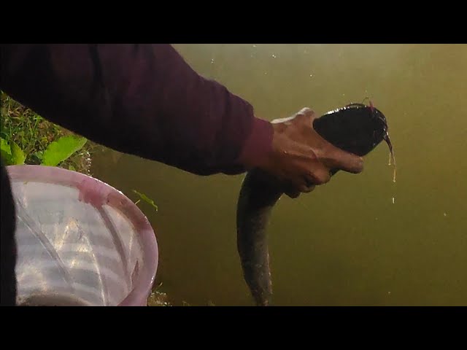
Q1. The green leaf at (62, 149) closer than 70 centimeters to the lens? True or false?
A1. False

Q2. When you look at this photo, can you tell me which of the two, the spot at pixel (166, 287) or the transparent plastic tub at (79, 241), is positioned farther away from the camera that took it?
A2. spot at pixel (166, 287)

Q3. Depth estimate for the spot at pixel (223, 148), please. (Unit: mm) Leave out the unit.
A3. 816

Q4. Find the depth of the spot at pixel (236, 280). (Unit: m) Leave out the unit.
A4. 1.564

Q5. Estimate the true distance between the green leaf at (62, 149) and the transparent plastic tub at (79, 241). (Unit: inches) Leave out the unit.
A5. 9.5

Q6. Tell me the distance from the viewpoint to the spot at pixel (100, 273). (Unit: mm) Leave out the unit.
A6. 1108

